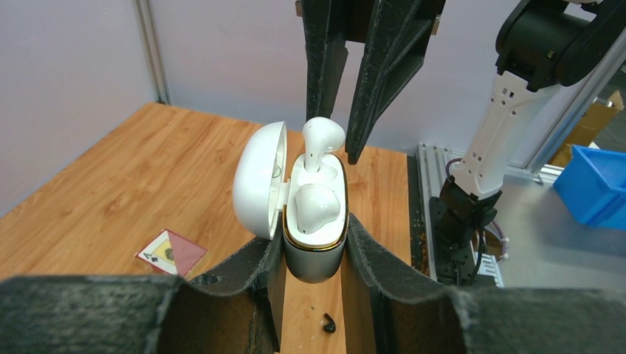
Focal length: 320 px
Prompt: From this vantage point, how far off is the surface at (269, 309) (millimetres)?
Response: 82 mm

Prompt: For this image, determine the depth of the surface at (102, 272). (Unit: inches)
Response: 19.2 in

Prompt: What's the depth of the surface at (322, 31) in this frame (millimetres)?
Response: 129 mm

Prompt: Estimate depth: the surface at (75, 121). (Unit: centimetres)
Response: 65.0 cm

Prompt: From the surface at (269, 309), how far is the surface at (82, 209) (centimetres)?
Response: 64.3 cm

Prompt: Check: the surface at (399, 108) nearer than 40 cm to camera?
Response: no

